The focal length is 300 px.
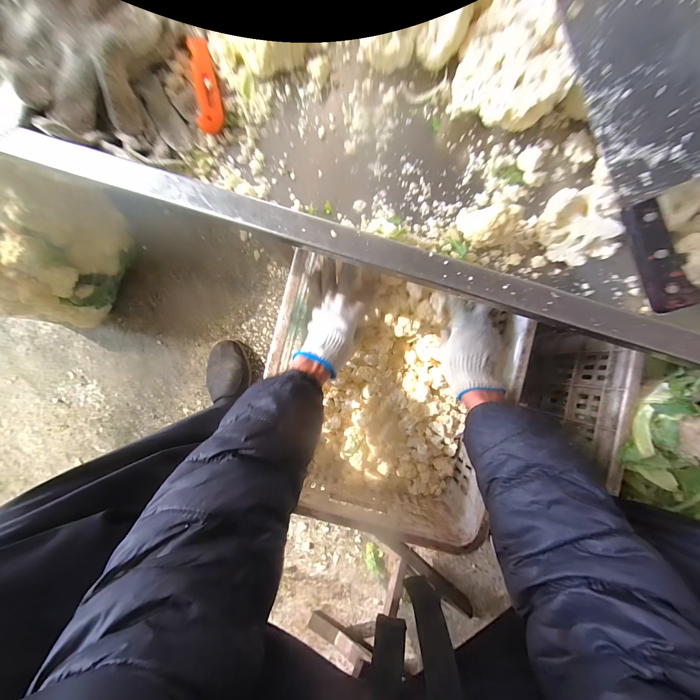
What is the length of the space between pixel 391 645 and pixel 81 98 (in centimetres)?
59.2

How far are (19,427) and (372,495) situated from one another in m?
0.901

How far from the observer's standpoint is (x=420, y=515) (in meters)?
0.470

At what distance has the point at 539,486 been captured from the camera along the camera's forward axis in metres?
0.284

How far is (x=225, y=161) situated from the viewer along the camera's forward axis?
0.319 metres

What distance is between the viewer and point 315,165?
319mm

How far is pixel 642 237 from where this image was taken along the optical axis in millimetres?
255

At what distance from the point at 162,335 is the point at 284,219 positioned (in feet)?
2.076

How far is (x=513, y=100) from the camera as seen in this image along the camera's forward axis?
0.906ft

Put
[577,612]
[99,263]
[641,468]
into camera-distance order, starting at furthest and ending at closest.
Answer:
[99,263] → [641,468] → [577,612]

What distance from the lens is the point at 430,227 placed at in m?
0.310

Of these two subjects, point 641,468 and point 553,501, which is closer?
point 553,501

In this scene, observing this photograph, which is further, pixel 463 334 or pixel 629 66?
pixel 463 334

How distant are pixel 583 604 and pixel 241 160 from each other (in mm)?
509

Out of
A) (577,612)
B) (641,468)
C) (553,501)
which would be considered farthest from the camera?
(641,468)

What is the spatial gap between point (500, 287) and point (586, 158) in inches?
7.46

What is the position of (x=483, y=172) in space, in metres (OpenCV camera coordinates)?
(0.142, -0.188, 0.313)

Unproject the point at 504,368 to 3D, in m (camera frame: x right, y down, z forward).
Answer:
(0.239, 0.028, 0.456)

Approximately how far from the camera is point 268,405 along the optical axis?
31.7 cm

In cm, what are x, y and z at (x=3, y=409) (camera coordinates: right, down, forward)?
(-87.2, 15.0, 74.3)

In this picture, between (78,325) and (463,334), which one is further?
(78,325)

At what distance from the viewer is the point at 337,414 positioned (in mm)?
555

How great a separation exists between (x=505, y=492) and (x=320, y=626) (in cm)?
65.8
